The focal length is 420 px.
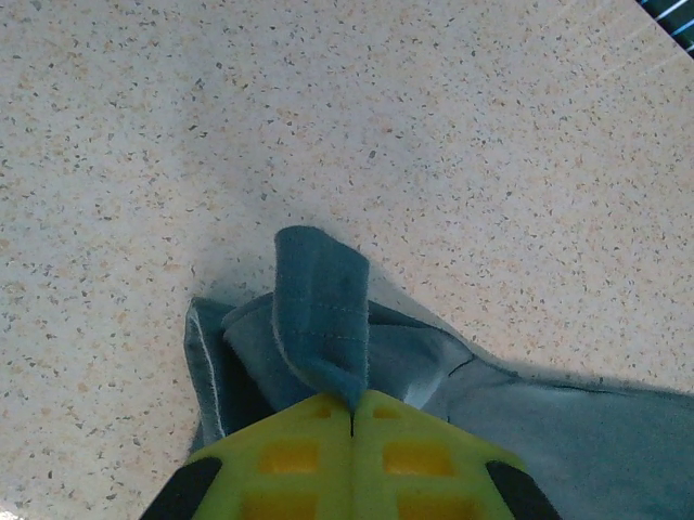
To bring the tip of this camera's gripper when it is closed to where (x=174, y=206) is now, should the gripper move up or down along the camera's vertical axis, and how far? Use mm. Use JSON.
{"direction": "up", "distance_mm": 62}

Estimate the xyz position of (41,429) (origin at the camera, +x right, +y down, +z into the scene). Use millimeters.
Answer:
(-139, 78, 190)

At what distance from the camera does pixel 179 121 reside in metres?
0.222

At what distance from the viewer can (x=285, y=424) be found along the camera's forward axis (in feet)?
0.243

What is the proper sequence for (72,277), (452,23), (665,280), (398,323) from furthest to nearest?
1. (665,280)
2. (452,23)
3. (398,323)
4. (72,277)

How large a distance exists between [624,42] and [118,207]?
0.368 m

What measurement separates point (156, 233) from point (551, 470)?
26.8 cm

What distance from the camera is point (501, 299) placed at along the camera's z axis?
0.262m

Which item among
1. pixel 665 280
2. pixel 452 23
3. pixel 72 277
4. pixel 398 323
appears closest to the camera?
pixel 72 277

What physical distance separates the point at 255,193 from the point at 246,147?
2.6 cm

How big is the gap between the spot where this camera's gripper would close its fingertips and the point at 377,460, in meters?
0.029

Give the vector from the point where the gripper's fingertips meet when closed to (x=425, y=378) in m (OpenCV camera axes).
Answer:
(0.043, 0.032, 0.142)

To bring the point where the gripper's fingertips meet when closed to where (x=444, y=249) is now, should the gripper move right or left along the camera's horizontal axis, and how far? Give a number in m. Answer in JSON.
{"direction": "right", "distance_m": 0.057}

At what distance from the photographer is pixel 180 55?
226 millimetres

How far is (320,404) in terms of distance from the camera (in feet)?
0.269

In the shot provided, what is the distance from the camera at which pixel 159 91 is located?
221 mm

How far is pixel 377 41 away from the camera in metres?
0.259

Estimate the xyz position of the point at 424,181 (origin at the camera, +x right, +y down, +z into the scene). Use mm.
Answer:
(47, -47, 257)

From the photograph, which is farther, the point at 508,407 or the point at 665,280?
the point at 665,280

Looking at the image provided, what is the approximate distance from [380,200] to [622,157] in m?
0.193

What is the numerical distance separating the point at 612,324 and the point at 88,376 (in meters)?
0.314

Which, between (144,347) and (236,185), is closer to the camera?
(144,347)

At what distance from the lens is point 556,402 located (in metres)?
0.264

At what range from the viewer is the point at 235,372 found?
192 millimetres

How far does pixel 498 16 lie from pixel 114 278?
292 millimetres

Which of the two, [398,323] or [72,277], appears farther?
[398,323]

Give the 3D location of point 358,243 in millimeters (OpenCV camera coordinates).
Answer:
(7, -9, 241)
